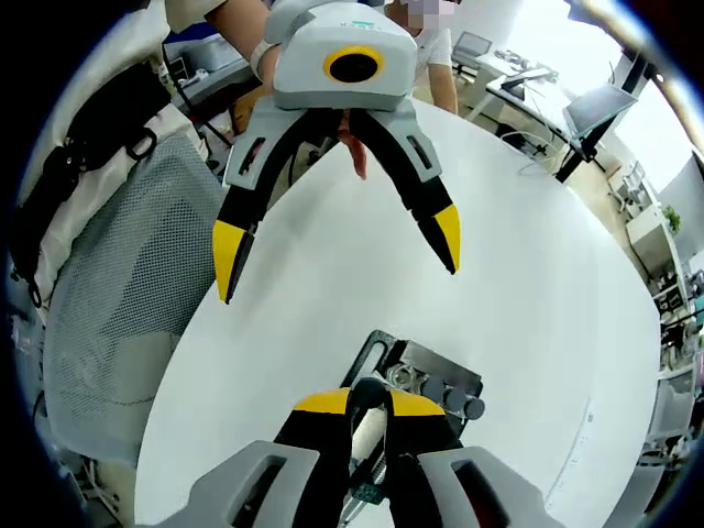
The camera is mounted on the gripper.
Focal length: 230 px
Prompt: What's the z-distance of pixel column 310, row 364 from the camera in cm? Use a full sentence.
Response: The distance between the lens and pixel column 310, row 364 is 21.3 centimetres.

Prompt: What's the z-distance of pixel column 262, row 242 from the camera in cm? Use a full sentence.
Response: The distance between the lens and pixel column 262, row 242 is 25.5 centimetres.

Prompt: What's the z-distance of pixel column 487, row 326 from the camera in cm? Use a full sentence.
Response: The distance between the lens and pixel column 487, row 326 is 24.1 centimetres.

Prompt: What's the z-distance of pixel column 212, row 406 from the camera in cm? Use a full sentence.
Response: The distance between the lens and pixel column 212, row 406 is 18.4 centimetres.

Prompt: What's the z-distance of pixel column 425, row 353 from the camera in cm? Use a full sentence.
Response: The distance between the lens and pixel column 425, row 353 is 18.4 centimetres.

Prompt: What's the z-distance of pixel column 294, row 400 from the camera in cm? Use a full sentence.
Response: The distance between the lens and pixel column 294, row 400 is 19.9 centimetres.

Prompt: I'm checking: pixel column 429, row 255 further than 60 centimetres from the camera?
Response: No.

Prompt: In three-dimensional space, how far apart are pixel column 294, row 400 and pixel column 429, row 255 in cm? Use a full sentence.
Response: The 3D distance between pixel column 294, row 400 and pixel column 429, row 255 comes to 21.7 centimetres.

